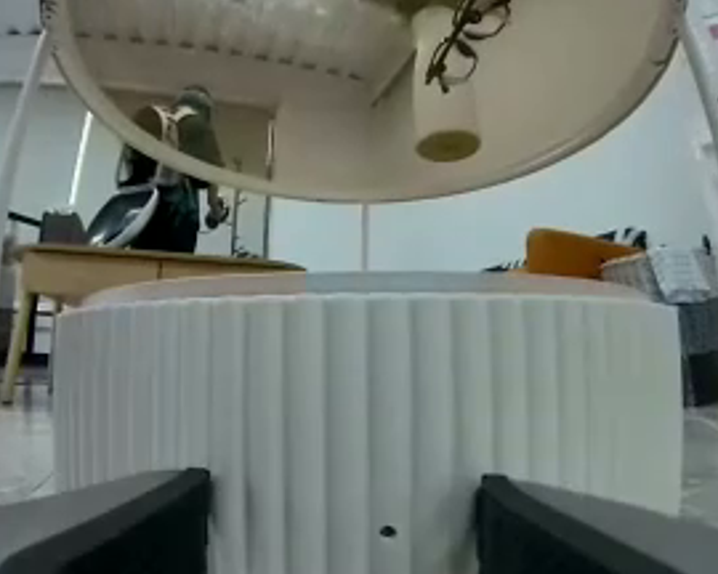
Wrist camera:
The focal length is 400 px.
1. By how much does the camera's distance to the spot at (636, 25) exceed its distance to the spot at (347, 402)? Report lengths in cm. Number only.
16.4
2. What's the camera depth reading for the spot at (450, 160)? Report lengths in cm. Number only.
55.9
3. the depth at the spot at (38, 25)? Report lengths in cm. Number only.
267.3
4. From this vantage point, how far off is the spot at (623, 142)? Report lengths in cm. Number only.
154.4
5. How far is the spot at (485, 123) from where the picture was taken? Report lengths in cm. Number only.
46.6
